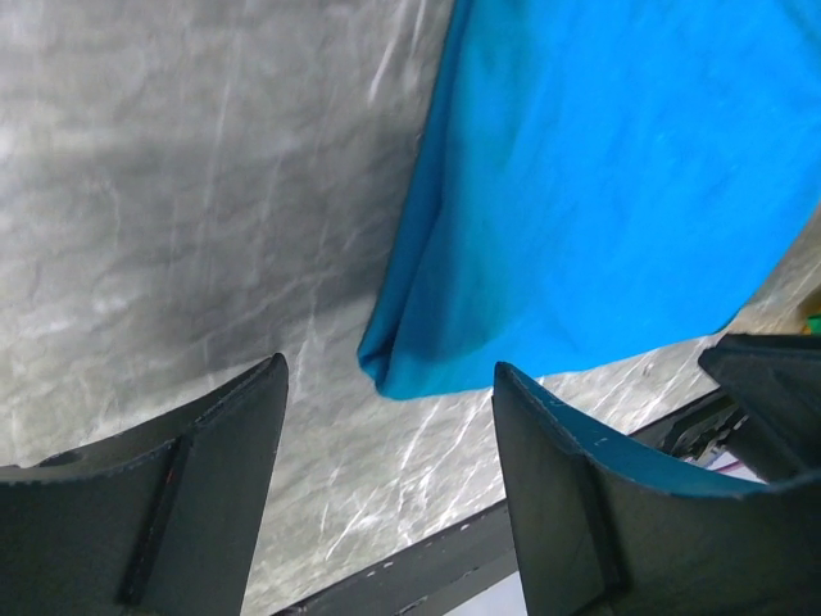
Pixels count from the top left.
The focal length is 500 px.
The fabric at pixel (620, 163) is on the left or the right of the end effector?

right

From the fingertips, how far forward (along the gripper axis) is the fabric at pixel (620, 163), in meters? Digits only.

0.064

